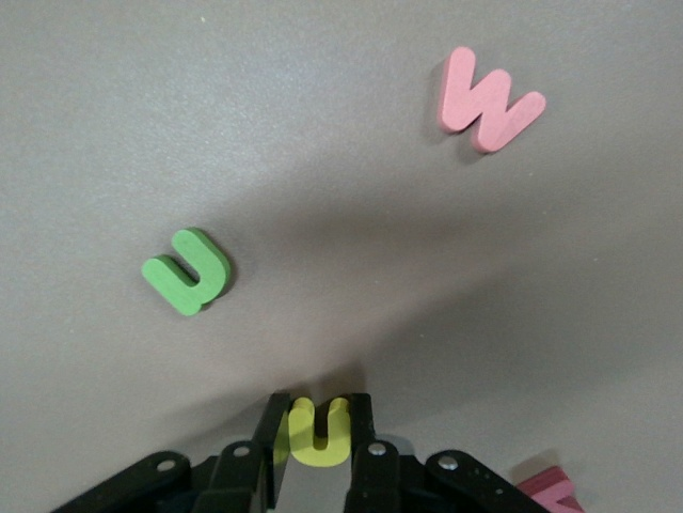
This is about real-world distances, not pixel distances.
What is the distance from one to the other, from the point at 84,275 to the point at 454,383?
140 millimetres

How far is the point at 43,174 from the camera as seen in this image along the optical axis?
0.447ft

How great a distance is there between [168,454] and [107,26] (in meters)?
0.130

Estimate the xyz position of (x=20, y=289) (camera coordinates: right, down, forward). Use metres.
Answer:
(-0.113, 0.010, 0.143)

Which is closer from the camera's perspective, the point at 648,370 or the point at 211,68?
the point at 211,68

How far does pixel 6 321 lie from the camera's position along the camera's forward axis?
0.475 feet

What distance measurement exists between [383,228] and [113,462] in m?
0.136

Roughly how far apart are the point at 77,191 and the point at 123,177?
0.016 metres

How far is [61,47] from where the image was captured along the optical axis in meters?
0.129

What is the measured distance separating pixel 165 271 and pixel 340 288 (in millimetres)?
60

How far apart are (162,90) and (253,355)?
96 mm

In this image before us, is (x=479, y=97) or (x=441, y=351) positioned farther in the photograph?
(x=441, y=351)

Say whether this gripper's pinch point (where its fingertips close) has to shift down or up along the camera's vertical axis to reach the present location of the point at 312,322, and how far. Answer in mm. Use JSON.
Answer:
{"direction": "up", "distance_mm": 40}

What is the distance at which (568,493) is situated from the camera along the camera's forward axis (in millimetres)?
165

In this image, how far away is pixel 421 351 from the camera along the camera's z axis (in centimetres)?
15.6

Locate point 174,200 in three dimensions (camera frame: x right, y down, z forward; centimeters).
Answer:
(-5.8, -2.1, 14.0)

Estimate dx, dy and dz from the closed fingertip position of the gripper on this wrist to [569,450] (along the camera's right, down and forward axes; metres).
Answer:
(0.102, 0.015, 0.004)

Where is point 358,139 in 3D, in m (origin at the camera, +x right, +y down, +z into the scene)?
(0.004, -0.041, 0.140)

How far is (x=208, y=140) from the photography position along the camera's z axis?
0.137 m

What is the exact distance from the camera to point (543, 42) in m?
0.137

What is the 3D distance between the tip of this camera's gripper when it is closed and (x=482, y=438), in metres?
0.066

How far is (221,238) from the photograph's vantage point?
0.144m

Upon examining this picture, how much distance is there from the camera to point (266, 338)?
152mm

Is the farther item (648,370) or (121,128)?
(648,370)

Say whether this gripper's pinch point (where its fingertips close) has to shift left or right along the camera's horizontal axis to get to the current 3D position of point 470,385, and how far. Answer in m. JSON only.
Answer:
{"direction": "right", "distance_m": 0.059}
